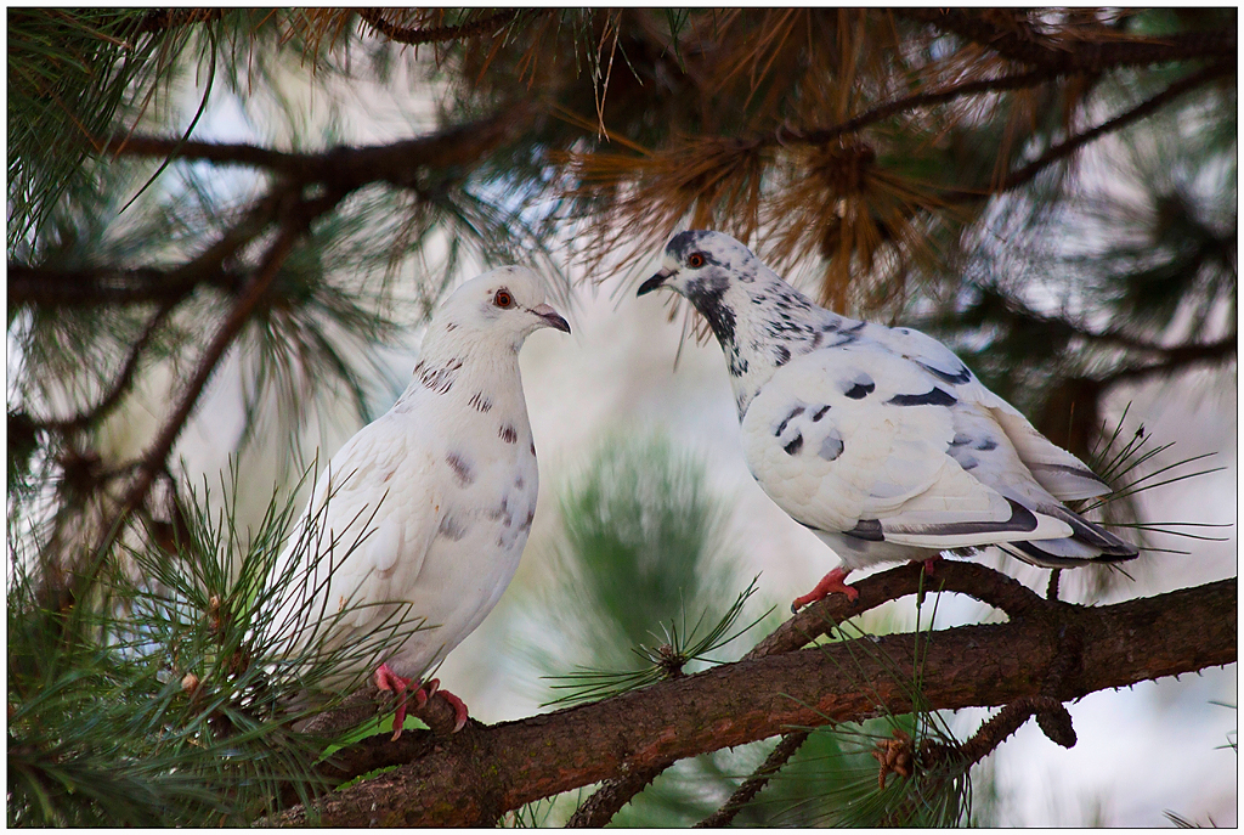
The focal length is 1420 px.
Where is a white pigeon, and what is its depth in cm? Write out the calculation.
Location: (877, 429)
Opposite edges: (654, 276), (1112, 560)
Size in pixels = sqrt((1112 - 654)^2 + (560 - 276)^2) = 539 px
Physical size ≈ 31.0 cm
Depth = focal length * physical size / size in pixels = 1420 * 31.0 / 539 = 81.7 cm
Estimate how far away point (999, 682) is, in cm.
84.4
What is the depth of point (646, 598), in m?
1.143
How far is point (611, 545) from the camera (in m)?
1.182
